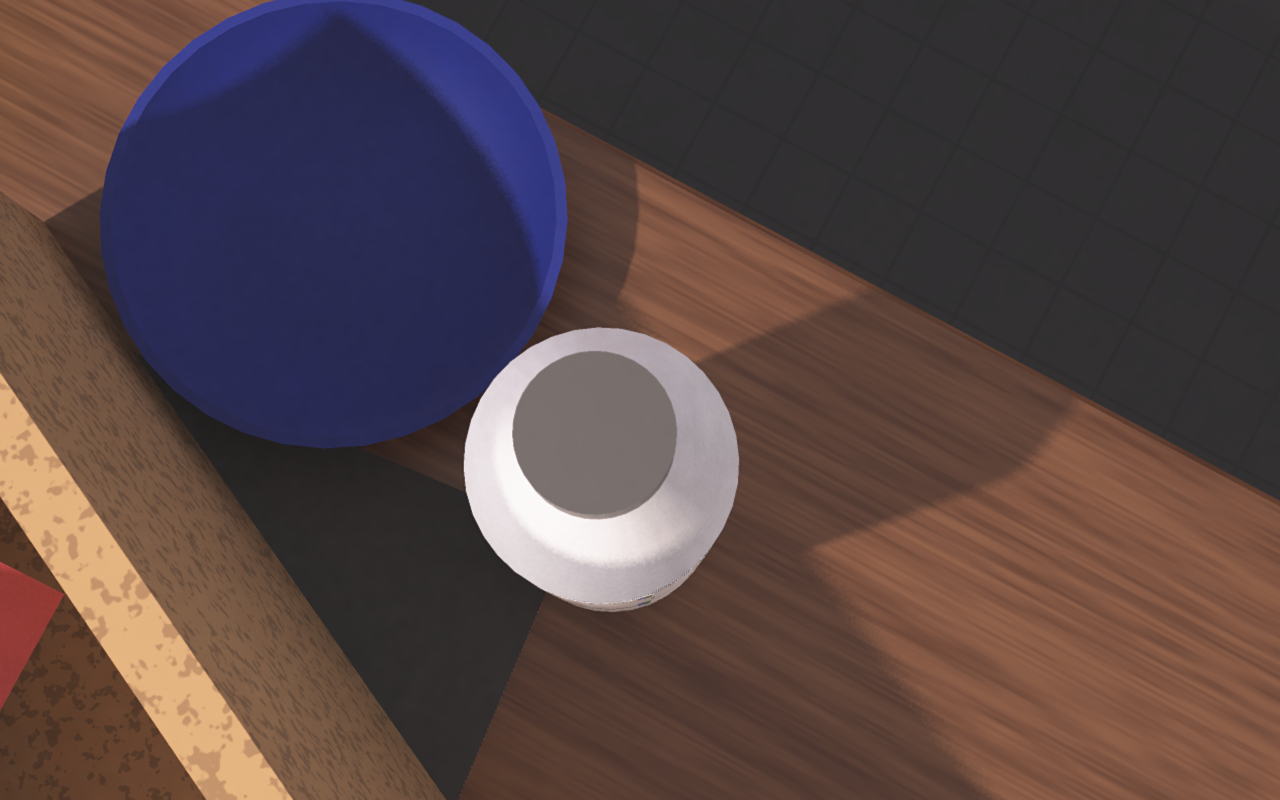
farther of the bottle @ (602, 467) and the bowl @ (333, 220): bowl
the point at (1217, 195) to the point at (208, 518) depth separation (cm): 82.1
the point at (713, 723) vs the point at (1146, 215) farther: point at (1146, 215)
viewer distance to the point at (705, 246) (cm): 52.4
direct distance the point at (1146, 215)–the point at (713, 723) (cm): 86.3
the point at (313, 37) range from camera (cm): 51.2
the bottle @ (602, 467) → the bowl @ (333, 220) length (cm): 21.9
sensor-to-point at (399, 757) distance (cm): 47.7
